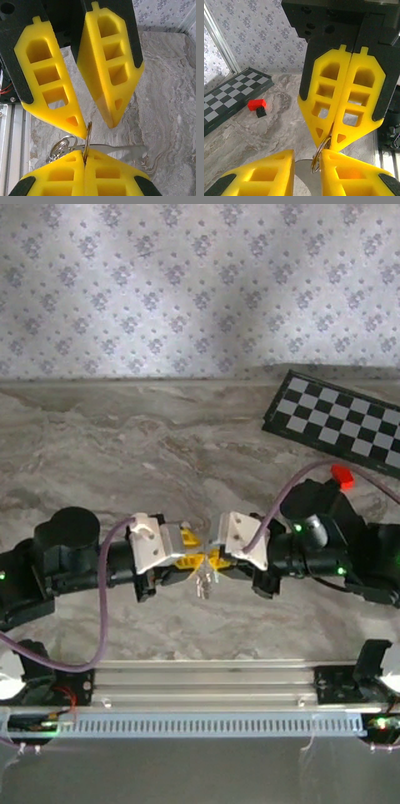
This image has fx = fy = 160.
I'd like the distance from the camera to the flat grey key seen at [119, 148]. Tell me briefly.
Close to 16.5 inches.
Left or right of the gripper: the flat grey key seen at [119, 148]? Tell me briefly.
right
